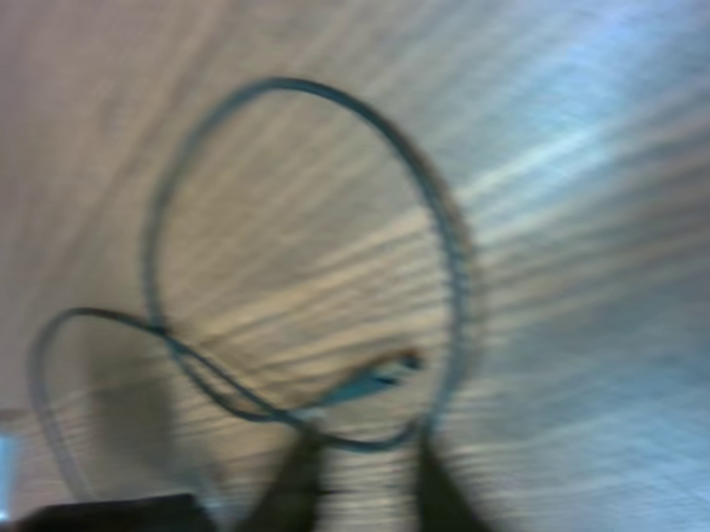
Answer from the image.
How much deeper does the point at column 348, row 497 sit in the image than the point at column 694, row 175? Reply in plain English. How much farther the point at column 348, row 497 is than the point at column 694, row 175 from the camera: 10.1 cm.
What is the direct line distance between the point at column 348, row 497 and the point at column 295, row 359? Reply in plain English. The point at column 295, row 359 lies at a distance from the point at column 348, row 497 of about 7.1 cm.
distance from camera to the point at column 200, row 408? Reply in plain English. Along the camera's viewing axis, the point at column 200, row 408 is 26.8 cm out.
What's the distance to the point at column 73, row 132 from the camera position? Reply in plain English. The point at column 73, row 132 appears at a camera distance of 26.5 cm.
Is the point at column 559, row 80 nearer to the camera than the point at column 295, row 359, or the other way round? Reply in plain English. Of the point at column 295, row 359 and the point at column 559, row 80, the shallower in depth is the point at column 559, row 80.
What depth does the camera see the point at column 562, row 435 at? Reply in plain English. From the viewpoint of this photo, the point at column 562, row 435 is 16.4 cm away.
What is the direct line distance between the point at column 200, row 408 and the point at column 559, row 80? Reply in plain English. Taking depth into account, the point at column 200, row 408 and the point at column 559, row 80 are 23.7 cm apart.
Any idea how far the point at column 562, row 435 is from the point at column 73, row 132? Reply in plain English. The vector from the point at column 562, row 435 to the point at column 73, row 132 has a length of 28.0 cm.
